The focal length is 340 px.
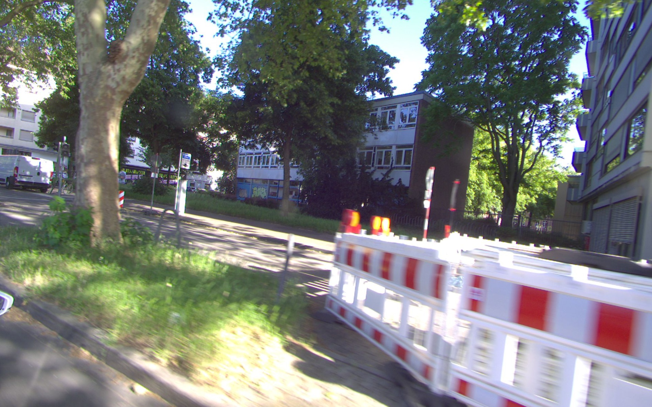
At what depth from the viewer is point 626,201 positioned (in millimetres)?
12604

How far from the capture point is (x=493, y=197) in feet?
155

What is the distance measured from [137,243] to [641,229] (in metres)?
14.4

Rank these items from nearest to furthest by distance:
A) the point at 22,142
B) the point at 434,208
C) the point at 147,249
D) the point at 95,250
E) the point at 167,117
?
1. the point at 95,250
2. the point at 147,249
3. the point at 167,117
4. the point at 434,208
5. the point at 22,142

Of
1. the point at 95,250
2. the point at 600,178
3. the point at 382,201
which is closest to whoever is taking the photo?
the point at 95,250

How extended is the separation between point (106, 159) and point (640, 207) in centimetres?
1577

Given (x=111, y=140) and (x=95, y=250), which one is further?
(x=111, y=140)

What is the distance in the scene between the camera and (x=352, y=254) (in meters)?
3.96

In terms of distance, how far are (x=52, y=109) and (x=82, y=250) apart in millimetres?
34020

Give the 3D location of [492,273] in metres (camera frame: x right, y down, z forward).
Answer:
(1.16, 0.41, 2.35)

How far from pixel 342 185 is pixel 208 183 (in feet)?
174

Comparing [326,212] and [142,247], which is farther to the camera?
[326,212]

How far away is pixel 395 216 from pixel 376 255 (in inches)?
974

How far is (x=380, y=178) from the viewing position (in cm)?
3223

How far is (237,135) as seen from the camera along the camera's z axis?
20364 mm

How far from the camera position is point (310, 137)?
19.6m

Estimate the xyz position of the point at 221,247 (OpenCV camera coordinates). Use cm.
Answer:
(-307, 98, 973)

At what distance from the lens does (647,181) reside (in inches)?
427

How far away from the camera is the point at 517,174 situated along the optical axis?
100 ft

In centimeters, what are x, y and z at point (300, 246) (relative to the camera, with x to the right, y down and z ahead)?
(-99, 116, 1204)

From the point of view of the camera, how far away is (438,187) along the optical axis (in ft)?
107

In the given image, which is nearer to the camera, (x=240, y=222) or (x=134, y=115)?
(x=240, y=222)

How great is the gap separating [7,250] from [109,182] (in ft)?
5.87
